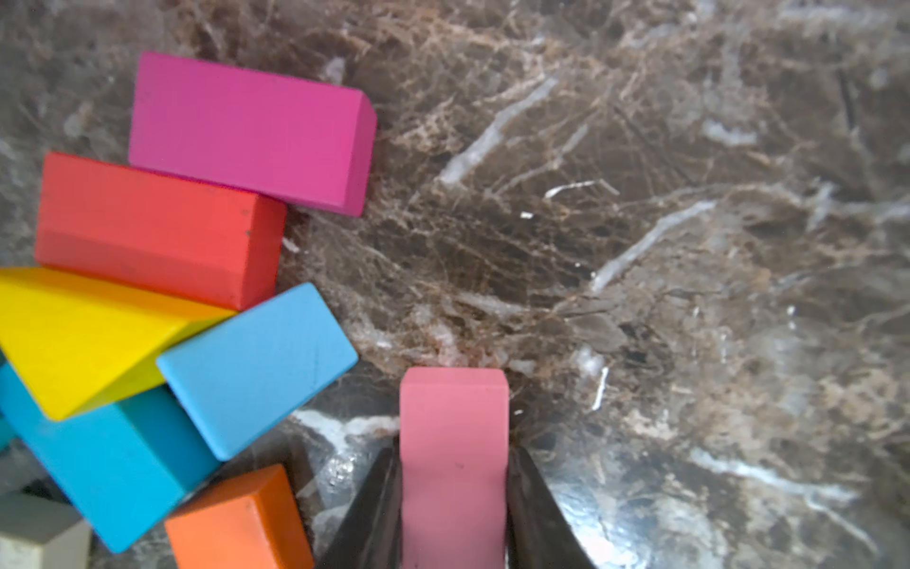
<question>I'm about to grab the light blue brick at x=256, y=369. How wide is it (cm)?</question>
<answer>Approximately 2.7 cm.</answer>
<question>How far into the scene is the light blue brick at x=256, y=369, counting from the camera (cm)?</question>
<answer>Approximately 8.1 cm.</answer>
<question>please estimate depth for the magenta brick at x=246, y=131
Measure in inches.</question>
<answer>Approximately 3.2 in.</answer>
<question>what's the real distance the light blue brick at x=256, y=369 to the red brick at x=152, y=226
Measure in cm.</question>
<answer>Approximately 4.4 cm.</answer>
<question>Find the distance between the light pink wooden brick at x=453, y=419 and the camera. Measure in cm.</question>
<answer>Approximately 8.4 cm.</answer>
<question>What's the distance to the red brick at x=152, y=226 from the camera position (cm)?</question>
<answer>Approximately 8.2 cm.</answer>
